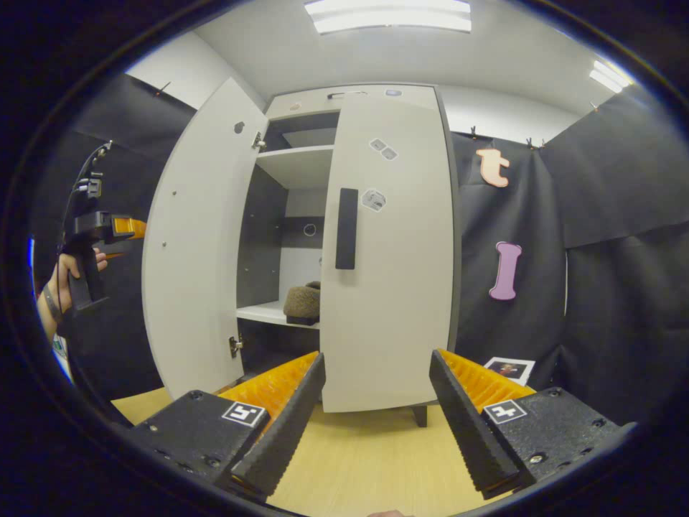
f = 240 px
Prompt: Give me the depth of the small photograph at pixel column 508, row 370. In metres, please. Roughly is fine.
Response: It's about 0.51 metres away.

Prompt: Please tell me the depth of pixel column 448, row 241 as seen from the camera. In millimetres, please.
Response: 390 millimetres, roughly.

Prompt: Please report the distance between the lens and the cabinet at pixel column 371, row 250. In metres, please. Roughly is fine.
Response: That's 0.38 metres.

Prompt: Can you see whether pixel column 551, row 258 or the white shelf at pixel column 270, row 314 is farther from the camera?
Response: Pixel column 551, row 258 is farther.

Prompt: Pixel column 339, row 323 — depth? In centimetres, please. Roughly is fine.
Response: Looks like 36 centimetres.

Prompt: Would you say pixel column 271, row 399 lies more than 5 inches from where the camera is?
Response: nope

